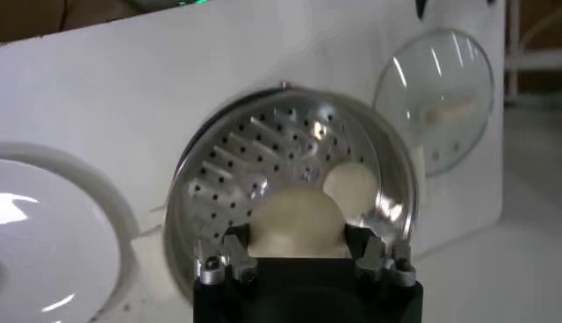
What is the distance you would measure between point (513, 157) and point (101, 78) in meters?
1.274

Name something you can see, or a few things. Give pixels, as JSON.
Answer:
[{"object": "steamer", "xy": [263, 167]}]

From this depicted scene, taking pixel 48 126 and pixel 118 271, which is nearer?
pixel 48 126

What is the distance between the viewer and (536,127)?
1088 mm

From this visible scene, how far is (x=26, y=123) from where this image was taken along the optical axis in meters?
0.402

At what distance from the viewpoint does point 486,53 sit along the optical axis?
562mm

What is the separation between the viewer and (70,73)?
39.9 cm

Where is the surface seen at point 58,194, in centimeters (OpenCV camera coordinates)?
(-34.4, 4.8, 43.3)

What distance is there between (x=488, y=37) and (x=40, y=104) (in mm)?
772

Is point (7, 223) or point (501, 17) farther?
point (501, 17)

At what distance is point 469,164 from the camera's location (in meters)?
0.629

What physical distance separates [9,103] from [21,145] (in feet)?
0.193

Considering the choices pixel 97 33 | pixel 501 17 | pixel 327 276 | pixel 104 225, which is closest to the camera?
pixel 327 276

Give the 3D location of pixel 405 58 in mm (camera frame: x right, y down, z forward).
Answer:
(221, -191, 522)

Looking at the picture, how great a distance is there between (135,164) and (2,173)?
0.174 m

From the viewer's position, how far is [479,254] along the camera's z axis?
668 mm

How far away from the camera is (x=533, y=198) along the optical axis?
2.674 ft

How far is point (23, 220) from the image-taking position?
0.432 meters
